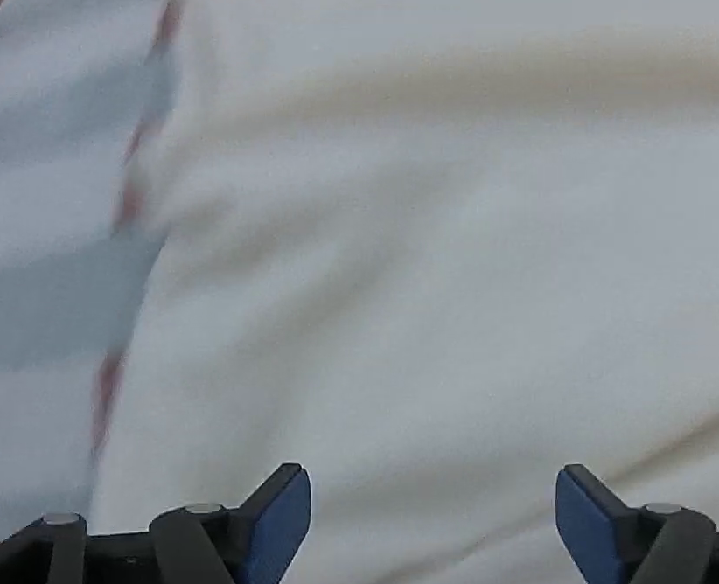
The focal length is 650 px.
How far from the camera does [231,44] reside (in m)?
0.350

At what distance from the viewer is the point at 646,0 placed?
308 millimetres

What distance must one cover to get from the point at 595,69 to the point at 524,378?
0.164 m

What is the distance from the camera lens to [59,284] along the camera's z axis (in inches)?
11.34

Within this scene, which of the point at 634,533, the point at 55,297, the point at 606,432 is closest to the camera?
the point at 634,533

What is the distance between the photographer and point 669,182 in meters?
0.248

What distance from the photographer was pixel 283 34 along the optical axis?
34.4cm

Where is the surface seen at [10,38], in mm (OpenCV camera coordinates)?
(-278, -205, 435)

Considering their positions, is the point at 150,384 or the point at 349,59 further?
the point at 349,59

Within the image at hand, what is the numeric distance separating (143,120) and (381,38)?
137 mm

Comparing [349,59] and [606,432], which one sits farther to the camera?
[349,59]

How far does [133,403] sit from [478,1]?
0.265 meters

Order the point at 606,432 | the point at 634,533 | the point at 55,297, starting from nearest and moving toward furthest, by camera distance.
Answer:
the point at 634,533, the point at 606,432, the point at 55,297

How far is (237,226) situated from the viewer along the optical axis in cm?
27.5

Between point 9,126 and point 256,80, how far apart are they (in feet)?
0.598

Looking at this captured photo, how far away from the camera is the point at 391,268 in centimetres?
25.2

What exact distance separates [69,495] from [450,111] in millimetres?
230

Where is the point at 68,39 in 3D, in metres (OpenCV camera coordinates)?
(-0.209, -0.182, 0.410)

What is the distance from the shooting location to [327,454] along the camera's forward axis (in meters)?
0.215

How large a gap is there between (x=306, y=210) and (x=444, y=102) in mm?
83

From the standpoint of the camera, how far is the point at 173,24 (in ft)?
1.266

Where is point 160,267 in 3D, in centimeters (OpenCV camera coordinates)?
(-8.5, -1.2, 27.1)
